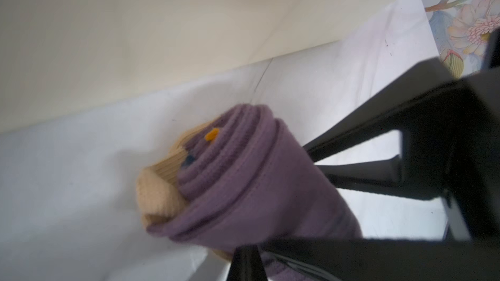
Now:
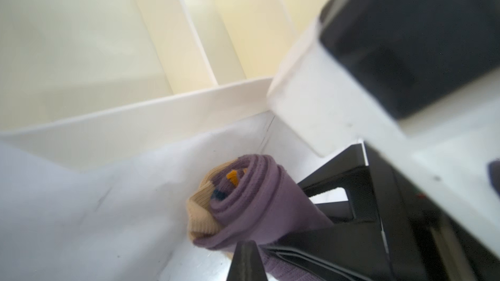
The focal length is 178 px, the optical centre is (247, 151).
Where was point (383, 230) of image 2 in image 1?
moved
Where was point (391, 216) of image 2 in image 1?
moved
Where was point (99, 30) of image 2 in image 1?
out of view
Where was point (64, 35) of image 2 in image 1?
out of view
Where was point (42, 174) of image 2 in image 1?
out of view
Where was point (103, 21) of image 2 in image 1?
out of view
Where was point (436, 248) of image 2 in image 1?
out of view
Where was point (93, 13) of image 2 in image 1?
out of view
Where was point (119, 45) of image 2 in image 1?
out of view
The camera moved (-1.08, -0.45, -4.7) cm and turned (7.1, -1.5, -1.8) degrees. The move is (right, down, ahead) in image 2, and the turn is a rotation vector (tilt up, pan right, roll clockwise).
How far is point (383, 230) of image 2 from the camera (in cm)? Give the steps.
Same point in image 1: it moved, so can't triangulate
Estimated depth ≈ 7.4 cm
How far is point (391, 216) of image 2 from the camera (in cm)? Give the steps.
Same point in image 1: it moved, so can't triangulate
Estimated depth ≈ 7.5 cm
